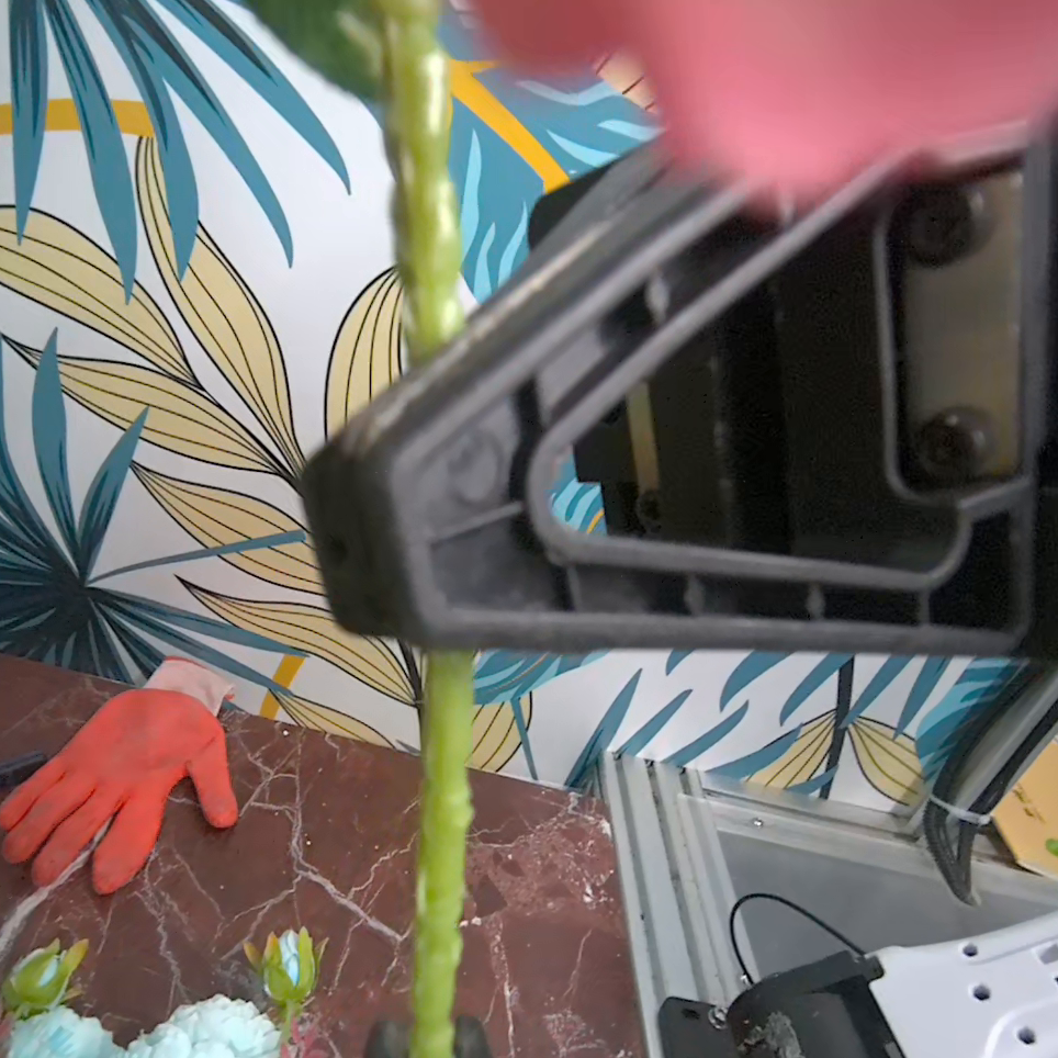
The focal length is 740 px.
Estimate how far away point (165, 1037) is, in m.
0.29
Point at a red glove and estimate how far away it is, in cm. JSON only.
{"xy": [147, 742], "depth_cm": 53.8}
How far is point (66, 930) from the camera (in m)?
0.43
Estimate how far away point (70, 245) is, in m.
0.48
